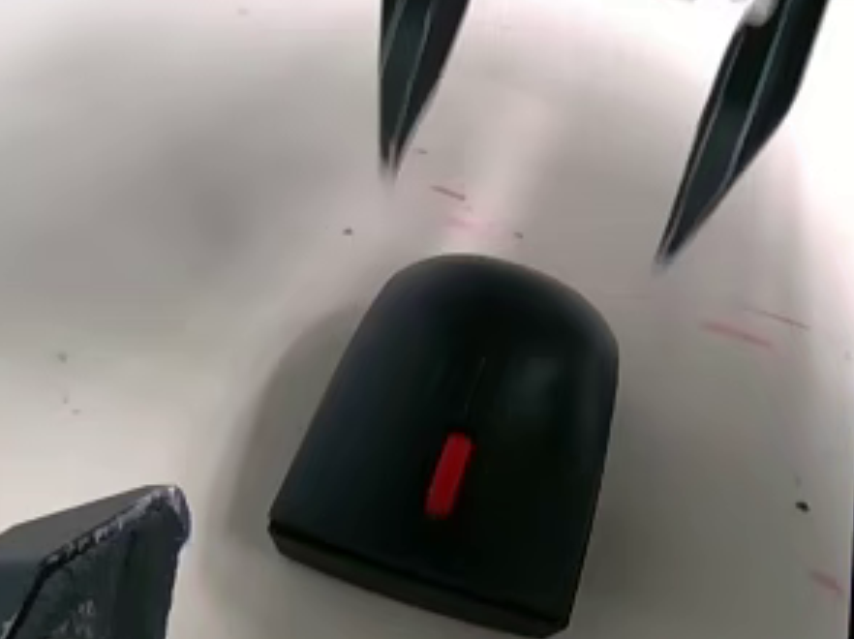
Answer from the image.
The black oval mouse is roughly 5.7 cm across.
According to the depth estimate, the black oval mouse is 21.4 cm from the camera.
